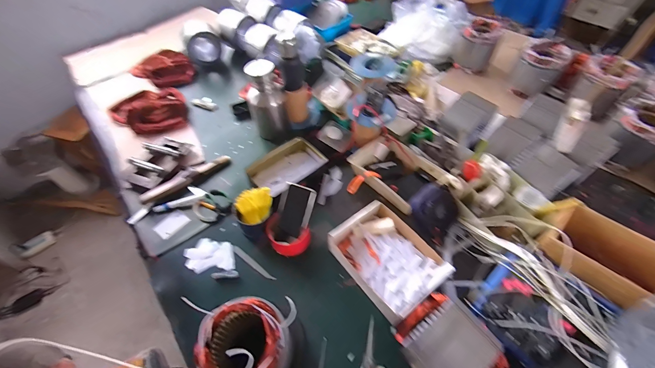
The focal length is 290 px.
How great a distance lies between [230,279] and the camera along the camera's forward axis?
2.342ft

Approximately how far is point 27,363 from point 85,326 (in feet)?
5.15

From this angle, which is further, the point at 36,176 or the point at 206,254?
the point at 36,176

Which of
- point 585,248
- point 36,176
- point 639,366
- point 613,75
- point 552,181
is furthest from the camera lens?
point 36,176

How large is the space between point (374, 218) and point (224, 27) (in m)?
1.08

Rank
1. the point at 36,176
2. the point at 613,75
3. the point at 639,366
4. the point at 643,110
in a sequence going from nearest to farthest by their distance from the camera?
the point at 639,366 → the point at 643,110 → the point at 613,75 → the point at 36,176

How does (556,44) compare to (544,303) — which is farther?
(556,44)

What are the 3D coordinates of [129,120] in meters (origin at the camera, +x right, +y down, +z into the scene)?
(-0.729, -0.235, 1.053)

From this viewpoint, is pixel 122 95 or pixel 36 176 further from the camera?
pixel 36 176

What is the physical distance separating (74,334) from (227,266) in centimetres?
119.4

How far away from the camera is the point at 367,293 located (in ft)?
2.10

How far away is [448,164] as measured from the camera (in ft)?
2.85

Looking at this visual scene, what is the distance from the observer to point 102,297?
1.45 meters

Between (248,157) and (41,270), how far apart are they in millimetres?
1527

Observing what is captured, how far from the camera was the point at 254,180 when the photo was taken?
89.9cm

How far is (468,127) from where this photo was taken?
0.88m

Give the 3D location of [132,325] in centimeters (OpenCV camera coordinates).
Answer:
(-92.7, 67.2, 135.6)

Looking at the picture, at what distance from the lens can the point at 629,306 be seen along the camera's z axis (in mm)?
560

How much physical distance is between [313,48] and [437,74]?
1.808 ft

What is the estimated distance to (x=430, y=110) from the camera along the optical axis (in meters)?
1.02

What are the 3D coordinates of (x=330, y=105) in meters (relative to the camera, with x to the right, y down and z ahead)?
(0.010, -0.285, 1.031)

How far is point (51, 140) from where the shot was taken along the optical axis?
1616mm

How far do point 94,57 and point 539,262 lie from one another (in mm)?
1753
